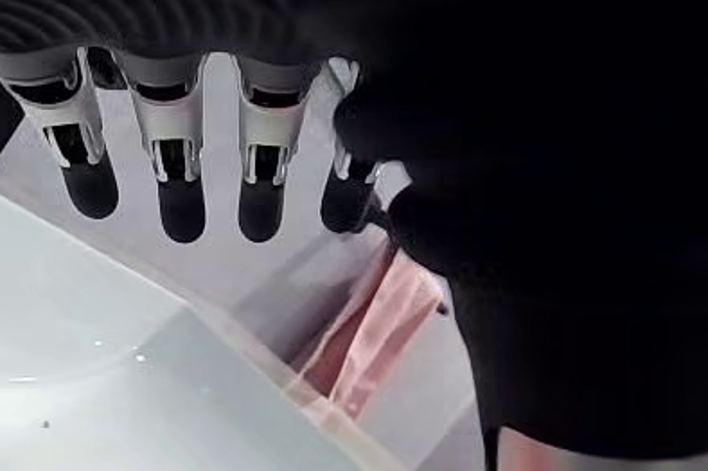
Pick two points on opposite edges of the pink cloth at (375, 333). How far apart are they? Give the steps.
Physical size ≈ 12.2 cm
Endpoints: (343, 309), (402, 353)
Size in the image = √((402 - 343)² + (353 - 309)²) = 74 px
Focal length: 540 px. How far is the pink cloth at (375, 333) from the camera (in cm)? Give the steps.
Depth = focal length × physical size / size in the image = 540 × 12.2 / 74 = 89.0 cm
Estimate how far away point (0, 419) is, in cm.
33.8
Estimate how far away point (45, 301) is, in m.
0.384
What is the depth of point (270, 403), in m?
0.436
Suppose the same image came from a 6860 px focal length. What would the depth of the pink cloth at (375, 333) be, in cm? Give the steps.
Depth = focal length × physical size / size in the image = 6860 × 12.2 / 74 = 1131.0 cm
